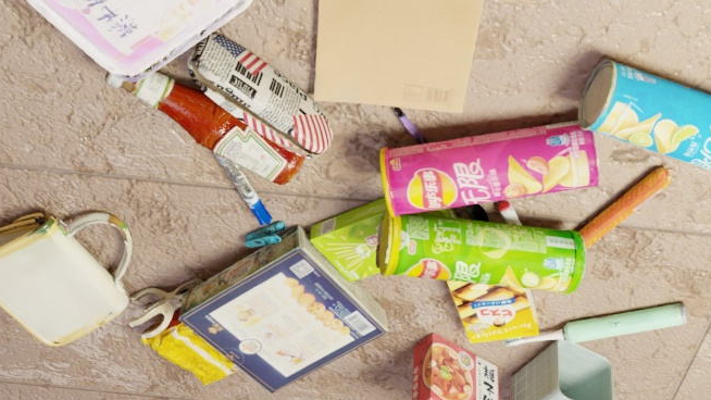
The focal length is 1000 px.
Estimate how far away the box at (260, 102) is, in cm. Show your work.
Edges: (193, 49), (332, 137)
Physical size across the line of sight ~ 15.9 cm
Apparent size = sqrt((332 - 193)**2 + (137 - 49)**2) = 165 px
Depth = focal length * physical size / apparent size = 1000 * 15.9 / 165 = 96.4 cm
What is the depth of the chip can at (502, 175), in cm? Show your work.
Edges: (383, 184), (597, 154)
Physical size across the line of sight ~ 21.5 cm
Apparent size = sqrt((597 - 383)**2 + (184 - 154)**2) = 216 px
Depth = focal length * physical size / apparent size = 1000 * 21.5 / 216 = 99.5 cm
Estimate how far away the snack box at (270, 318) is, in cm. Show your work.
Edges: (180, 317), (387, 330)
Physical size across the line of sight ~ 24.9 cm
Apparent size = sqrt((387 - 180)**2 + (330 - 317)**2) = 207 px
Depth = focal length * physical size / apparent size = 1000 * 24.9 / 207 = 120.3 cm
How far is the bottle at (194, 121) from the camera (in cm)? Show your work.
Edges: (111, 74), (286, 183)
Physical size across the line of sight ~ 20.4 cm
Apparent size = sqrt((286 - 111)**2 + (183 - 74)**2) = 206 px
Depth = focal length * physical size / apparent size = 1000 * 20.4 / 206 = 99.0 cm
